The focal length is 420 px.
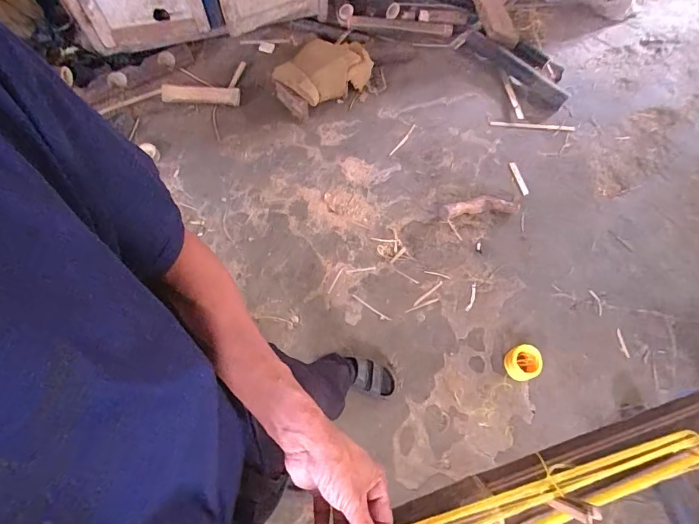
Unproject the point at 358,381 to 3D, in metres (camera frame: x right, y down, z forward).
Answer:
(0.027, 0.356, 1.238)

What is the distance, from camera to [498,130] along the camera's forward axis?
1679 mm

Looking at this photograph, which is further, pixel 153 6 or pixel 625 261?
pixel 153 6

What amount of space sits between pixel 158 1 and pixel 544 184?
1.672 metres

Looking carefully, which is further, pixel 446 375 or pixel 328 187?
pixel 328 187

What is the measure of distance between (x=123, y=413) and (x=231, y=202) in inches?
54.14

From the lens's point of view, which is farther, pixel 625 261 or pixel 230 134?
pixel 230 134

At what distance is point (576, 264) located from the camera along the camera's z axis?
1.449 meters

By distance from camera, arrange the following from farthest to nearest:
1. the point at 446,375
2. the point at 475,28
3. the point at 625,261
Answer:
1. the point at 475,28
2. the point at 625,261
3. the point at 446,375

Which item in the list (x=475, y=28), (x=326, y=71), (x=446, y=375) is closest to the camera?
(x=446, y=375)

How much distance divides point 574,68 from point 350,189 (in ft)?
3.568

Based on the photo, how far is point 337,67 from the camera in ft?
5.261

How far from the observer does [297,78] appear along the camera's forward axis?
1632 mm

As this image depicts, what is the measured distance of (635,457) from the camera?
41.0 centimetres

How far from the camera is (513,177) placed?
1.578 metres

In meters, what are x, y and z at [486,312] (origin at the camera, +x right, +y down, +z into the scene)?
(0.454, 0.167, 1.382)

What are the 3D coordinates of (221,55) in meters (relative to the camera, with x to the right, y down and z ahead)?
(-0.552, -0.891, 1.797)

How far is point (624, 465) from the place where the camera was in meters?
0.406

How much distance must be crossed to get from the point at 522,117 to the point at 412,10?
73.6 centimetres

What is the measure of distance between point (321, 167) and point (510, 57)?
3.148 ft

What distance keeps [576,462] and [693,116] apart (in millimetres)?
1896

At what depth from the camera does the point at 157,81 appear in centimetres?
174.0

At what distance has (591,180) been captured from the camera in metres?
1.561
